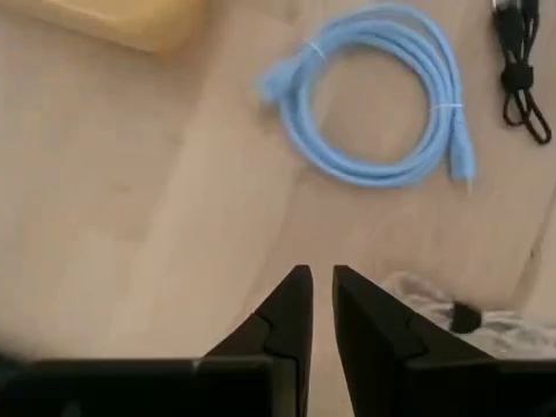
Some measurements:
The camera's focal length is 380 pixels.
Camera distance of the surface at <16, 173> (cm)? Roughly is fine. Format: JSON
Answer: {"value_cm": 28}
Could you check if the surface at <124, 268> is closer to the camera than 10 cm? Format: JSON
Answer: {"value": false}
What's the depth to the surface at <480, 111> (cm)? Roughly is fine. Format: JSON
Answer: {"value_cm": 29}
From the camera, how far is the surface at <299, 145> (cm)? Roughly is fine. Format: JSON
Answer: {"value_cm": 27}
Would you say the surface at <57, 247> sits under 10 cm away from the camera? Format: JSON
Answer: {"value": false}
is the surface at <77, 162> further away than 10 cm from cam
Format: JSON
Answer: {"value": true}
Can you estimate how far the surface at <480, 111> is from the surface at <124, 268> (cm)? Roughly is fine. Format: JSON
Answer: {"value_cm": 30}
I want to know how far the surface at <227, 60> is from the camera. Give it in cm. Roughly is fine. Format: JSON
Answer: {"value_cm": 28}
